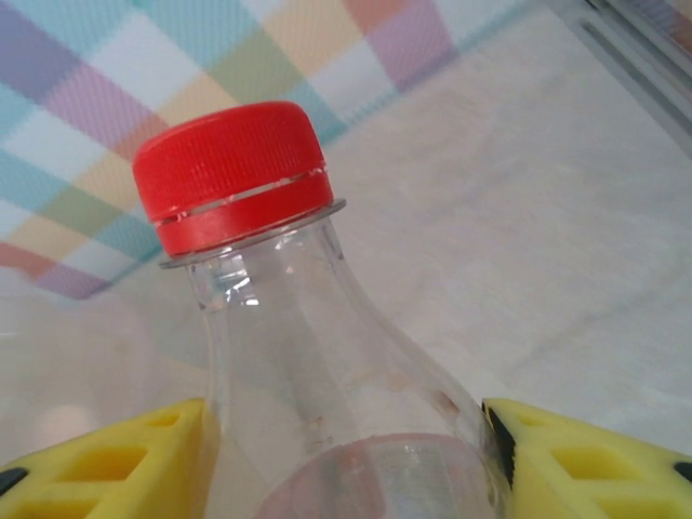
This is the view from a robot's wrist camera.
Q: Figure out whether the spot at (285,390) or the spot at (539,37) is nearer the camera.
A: spot at (285,390)
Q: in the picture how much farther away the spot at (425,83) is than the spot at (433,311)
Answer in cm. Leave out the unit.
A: 11.8
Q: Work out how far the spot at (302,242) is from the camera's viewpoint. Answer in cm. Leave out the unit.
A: 7.8
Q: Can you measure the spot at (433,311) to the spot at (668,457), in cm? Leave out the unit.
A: 35.3
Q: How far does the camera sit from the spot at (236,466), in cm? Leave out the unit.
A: 7.7
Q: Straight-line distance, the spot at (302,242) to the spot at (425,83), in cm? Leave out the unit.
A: 51.6
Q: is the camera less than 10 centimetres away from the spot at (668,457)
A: Yes.
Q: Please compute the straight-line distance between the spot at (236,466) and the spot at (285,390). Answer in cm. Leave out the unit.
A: 1.7
